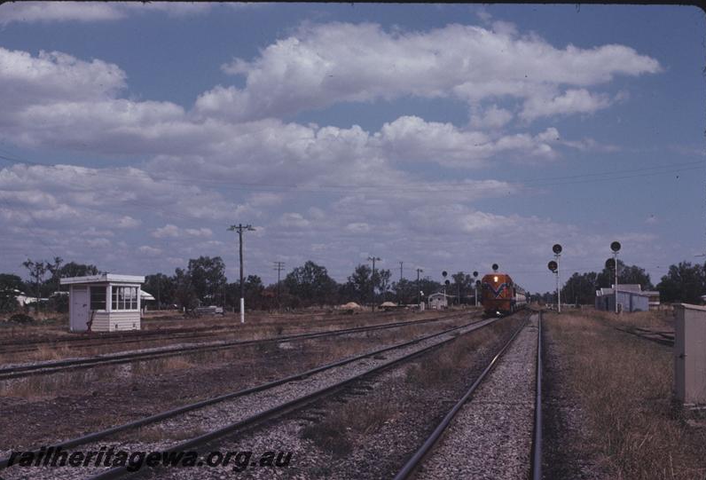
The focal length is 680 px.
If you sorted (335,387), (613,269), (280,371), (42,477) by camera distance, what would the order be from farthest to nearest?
(613,269), (280,371), (335,387), (42,477)

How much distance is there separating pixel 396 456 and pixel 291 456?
135 cm

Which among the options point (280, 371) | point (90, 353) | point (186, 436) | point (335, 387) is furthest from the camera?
point (90, 353)

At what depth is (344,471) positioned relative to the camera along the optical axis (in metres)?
8.01

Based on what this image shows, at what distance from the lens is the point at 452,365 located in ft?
64.8

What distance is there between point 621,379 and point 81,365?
13.8 m

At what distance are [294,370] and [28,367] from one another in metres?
7.04

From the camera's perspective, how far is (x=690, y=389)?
11305mm

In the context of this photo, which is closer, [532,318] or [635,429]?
[635,429]

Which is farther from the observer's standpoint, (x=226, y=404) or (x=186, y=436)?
(x=226, y=404)

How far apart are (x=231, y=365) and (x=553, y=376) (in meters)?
9.52

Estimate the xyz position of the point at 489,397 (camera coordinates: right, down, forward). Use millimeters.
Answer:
(2812, 3262, 14058)

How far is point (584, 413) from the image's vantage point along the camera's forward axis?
12010 millimetres

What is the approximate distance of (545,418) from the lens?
38.2ft

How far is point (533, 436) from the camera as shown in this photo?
9879 millimetres

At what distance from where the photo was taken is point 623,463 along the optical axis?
321 inches

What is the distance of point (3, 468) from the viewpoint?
25.5 feet

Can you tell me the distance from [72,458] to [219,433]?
75.8 inches

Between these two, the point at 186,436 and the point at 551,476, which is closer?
the point at 551,476

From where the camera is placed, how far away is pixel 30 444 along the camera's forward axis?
928 centimetres

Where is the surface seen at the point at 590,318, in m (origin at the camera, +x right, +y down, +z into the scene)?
(18.36, 6.05, 52.66)

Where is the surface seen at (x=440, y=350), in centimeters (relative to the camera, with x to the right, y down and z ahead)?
(318, 400, 2476)

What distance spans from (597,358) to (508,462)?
40.7 ft
